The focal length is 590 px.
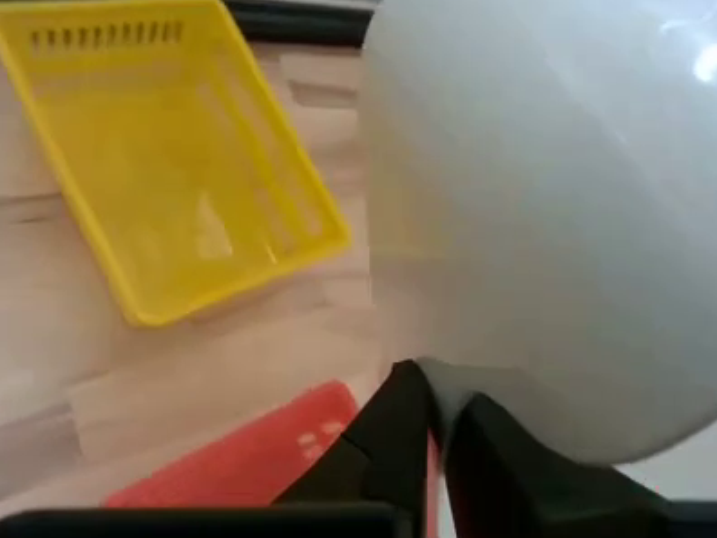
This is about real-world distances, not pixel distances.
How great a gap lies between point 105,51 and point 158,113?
0.043 metres

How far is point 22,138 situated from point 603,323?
309 millimetres

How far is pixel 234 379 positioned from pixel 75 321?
0.265 feet

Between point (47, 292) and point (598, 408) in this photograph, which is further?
point (47, 292)

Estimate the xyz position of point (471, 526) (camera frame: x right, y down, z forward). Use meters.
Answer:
(0.015, 0.035, 0.078)

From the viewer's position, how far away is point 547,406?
81 millimetres

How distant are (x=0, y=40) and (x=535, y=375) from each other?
0.266 metres

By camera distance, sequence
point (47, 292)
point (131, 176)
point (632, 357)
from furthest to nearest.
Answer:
point (131, 176) → point (47, 292) → point (632, 357)

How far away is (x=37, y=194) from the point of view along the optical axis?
0.957 ft

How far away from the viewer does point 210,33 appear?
0.323 metres

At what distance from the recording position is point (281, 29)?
403 millimetres

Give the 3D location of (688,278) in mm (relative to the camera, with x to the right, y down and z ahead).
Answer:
(40, 1, 70)

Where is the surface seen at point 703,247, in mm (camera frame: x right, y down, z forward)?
(42, -3, 70)

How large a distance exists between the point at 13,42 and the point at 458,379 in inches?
10.57

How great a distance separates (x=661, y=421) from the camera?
0.228 ft

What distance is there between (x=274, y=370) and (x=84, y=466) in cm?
10.1

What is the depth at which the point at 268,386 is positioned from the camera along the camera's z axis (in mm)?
311

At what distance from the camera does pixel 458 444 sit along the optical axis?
8.4 centimetres

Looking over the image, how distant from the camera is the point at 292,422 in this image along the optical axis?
10.14 inches

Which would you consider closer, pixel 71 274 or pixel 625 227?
pixel 625 227

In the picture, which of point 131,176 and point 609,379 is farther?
point 131,176

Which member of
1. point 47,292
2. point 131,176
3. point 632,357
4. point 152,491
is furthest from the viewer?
point 131,176

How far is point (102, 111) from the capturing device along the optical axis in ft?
1.053
